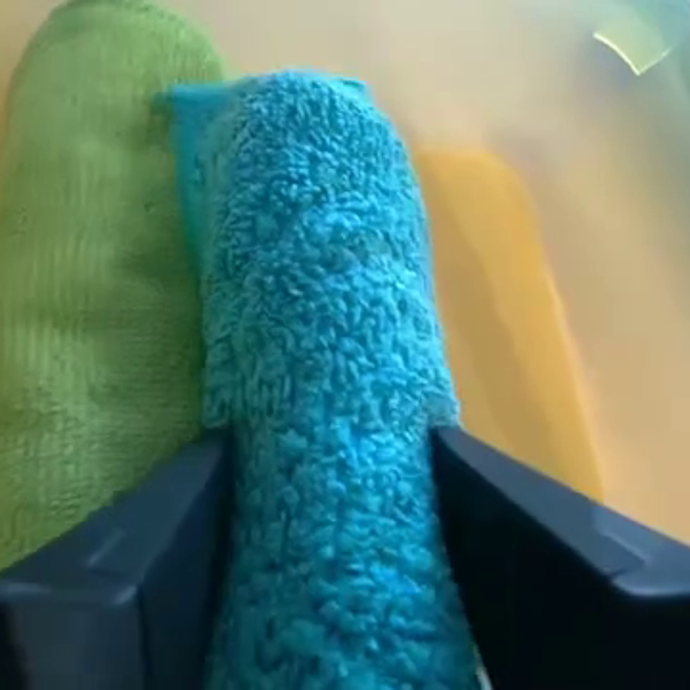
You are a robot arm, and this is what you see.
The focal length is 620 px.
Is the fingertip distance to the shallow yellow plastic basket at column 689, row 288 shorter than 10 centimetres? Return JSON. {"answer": false}
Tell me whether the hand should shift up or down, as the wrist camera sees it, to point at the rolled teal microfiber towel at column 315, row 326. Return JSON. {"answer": "up"}
